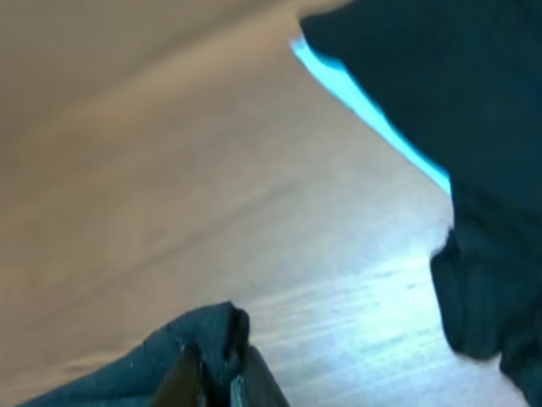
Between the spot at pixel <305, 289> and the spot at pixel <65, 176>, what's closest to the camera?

the spot at pixel <305, 289>

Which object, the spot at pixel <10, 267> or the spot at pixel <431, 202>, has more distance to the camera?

the spot at pixel <10, 267>

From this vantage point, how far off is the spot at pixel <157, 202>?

about 25.8 inches

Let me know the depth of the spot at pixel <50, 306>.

about 25.7 inches

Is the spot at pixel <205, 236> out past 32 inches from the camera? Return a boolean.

false

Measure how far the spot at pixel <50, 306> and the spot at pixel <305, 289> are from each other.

about 13.2 inches

